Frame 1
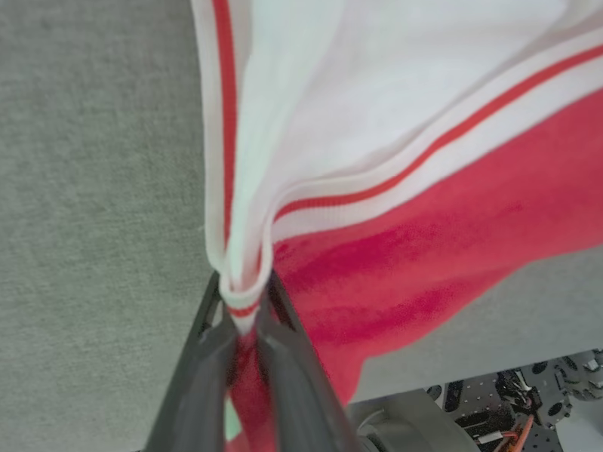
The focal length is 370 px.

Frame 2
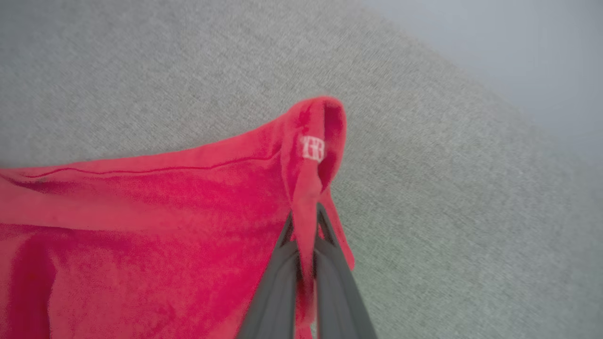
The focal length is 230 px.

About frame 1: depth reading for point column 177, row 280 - 12.2 cm.
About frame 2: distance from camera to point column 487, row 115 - 15.9 cm.
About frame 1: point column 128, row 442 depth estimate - 15.9 cm.
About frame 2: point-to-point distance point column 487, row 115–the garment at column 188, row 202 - 20.4 cm.
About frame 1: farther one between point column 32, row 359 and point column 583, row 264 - Point column 583, row 264.
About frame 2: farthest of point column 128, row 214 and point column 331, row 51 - Point column 331, row 51.
